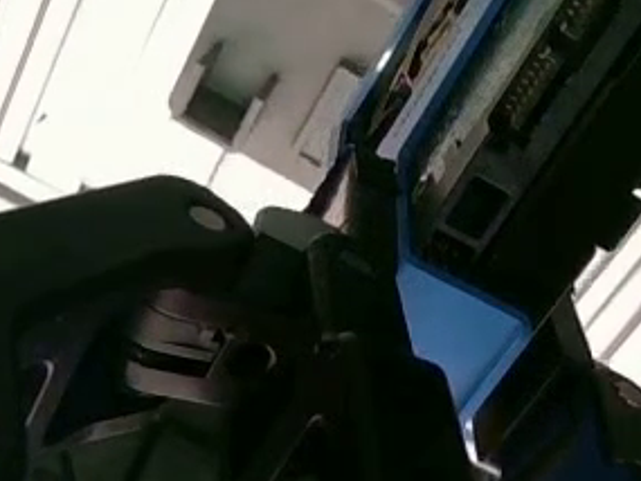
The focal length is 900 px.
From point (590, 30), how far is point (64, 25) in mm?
430

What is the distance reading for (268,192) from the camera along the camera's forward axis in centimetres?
52.3

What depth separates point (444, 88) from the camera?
0.15 meters

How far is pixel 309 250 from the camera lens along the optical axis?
0.383 ft

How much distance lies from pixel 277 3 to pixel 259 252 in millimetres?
374

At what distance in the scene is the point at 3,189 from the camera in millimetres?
546

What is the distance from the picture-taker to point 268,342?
10.9 cm

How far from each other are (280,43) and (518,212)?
0.37m

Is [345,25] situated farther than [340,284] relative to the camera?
Yes

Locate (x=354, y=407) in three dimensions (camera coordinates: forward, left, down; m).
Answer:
(0.084, -0.003, 0.016)

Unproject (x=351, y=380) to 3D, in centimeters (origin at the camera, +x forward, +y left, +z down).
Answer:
(8.7, -0.3, 1.4)

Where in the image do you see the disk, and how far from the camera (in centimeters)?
(574, 16), 11.5 centimeters

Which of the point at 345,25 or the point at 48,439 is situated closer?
the point at 48,439

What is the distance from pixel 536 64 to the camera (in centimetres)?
11.9

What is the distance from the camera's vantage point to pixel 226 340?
0.11 meters

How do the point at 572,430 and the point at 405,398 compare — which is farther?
the point at 572,430

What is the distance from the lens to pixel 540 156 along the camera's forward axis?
0.12 metres
